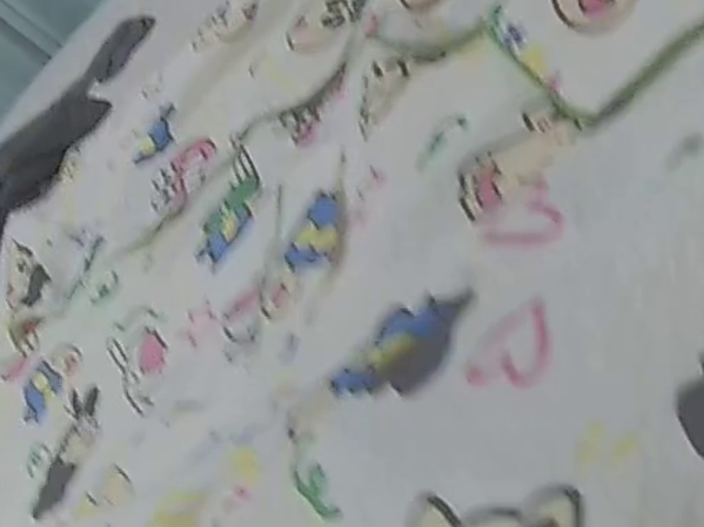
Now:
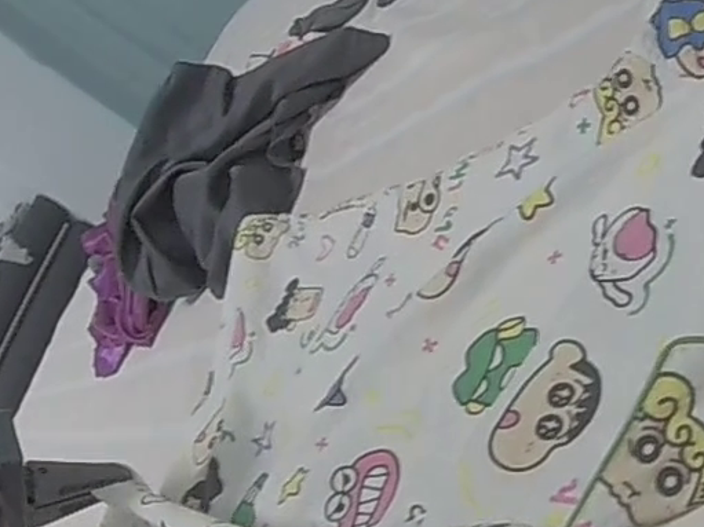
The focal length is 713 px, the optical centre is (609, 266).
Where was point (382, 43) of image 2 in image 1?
[103, 107]
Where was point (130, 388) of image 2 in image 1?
out of view
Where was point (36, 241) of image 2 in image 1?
out of view
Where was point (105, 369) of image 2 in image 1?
out of view
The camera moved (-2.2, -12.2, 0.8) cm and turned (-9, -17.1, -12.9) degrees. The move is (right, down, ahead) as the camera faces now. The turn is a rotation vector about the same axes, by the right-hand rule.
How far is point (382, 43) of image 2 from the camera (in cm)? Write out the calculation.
In image 1: (103, 107)
Lens distortion: too large to triangulate
Estimated depth ≈ 66.3 cm
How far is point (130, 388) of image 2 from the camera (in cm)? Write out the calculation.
In image 1: out of view, so can't triangulate
Estimated depth ≈ 65.9 cm
